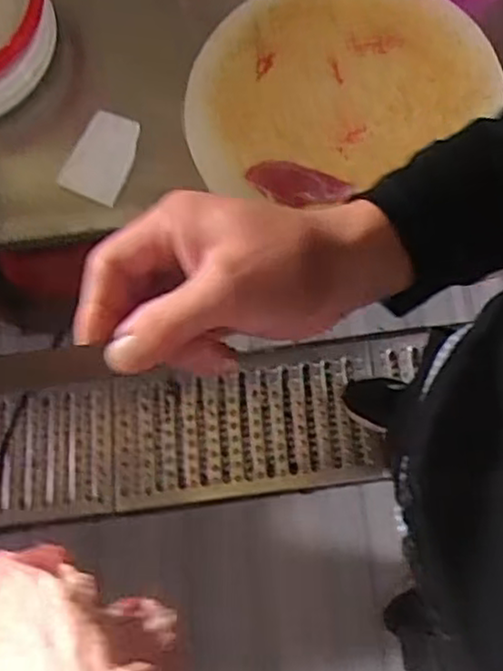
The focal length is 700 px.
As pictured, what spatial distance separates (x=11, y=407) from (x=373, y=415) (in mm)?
775

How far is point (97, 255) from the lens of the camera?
339 millimetres

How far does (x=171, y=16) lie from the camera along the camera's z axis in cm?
105.6

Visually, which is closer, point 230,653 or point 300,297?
point 300,297

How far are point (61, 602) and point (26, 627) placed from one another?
1.6 cm

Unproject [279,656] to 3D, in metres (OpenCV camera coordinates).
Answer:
(0.059, 0.603, 1.428)

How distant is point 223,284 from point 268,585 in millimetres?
1255

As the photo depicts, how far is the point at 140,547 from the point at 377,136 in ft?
3.375

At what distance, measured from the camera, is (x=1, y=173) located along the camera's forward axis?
940mm

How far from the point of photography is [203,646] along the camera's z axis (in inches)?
56.78

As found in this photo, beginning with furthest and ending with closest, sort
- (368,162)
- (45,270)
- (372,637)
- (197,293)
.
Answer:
(372,637)
(45,270)
(368,162)
(197,293)

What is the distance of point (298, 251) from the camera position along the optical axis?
0.317 meters

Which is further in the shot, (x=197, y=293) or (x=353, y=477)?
(x=353, y=477)

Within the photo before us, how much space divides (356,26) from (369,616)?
1.101 meters

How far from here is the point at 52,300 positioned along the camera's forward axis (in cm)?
133.2

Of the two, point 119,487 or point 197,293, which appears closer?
point 197,293

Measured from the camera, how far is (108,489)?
1.536 m

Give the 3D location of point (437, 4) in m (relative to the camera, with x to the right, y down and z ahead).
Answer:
(0.235, -0.421, 0.825)

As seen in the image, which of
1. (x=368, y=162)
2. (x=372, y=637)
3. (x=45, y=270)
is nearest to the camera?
(x=368, y=162)

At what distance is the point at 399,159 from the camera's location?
79.6cm

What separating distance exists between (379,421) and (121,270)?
3.864ft

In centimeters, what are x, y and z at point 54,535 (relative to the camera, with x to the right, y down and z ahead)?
(-39.1, 39.2, 152.0)

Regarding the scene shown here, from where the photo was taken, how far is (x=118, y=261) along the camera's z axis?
1.104 ft
